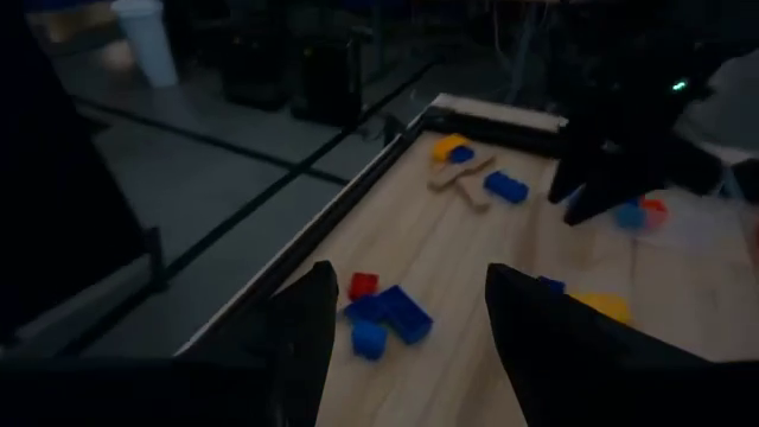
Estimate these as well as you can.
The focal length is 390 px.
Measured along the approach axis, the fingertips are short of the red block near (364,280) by 31 centimetres.
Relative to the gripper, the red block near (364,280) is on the left.
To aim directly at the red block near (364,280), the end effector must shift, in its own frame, down.
